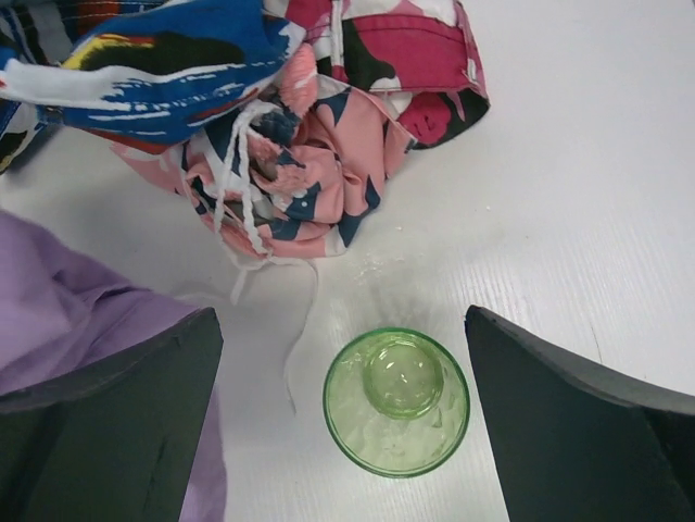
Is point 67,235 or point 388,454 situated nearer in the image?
point 388,454

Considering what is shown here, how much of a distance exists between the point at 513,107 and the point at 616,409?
31.3 cm

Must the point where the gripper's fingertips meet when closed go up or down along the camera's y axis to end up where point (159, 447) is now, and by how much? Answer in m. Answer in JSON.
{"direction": "down", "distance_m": 0.025}

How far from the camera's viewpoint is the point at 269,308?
34.8 centimetres

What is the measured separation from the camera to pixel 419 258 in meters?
0.331

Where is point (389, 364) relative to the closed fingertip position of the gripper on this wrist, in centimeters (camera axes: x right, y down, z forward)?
(2.4, 3.7, 8.8)

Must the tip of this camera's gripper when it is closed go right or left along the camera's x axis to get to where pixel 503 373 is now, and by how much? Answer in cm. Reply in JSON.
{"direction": "right", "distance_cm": 4.3}

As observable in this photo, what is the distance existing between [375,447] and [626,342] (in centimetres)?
19.5

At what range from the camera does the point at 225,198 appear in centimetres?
27.2

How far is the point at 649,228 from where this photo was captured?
0.992 ft

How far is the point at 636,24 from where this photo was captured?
1.044ft

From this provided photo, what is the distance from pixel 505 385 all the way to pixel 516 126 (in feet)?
0.889

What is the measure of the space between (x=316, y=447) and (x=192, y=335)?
0.241 m

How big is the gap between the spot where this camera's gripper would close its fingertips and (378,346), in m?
0.098

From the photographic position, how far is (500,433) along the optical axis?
118mm

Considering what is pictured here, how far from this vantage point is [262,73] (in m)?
0.242

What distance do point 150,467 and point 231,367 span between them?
26.1 cm

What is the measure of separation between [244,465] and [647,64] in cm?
43.8

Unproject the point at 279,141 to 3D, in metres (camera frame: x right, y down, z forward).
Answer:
(-0.043, -0.077, 0.260)

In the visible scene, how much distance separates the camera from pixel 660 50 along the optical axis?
1.028ft

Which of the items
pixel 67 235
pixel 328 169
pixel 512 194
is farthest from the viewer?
pixel 67 235

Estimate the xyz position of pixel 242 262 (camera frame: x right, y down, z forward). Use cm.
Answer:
(-7.8, -0.3, 31.0)

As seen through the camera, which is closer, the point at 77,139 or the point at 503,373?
the point at 503,373

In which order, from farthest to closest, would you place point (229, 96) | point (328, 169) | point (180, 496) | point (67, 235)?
point (67, 235) → point (328, 169) → point (229, 96) → point (180, 496)

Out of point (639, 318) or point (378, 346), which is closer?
point (378, 346)

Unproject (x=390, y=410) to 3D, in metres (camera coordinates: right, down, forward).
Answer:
(0.023, 0.080, 0.237)

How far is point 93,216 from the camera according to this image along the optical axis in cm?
38.9
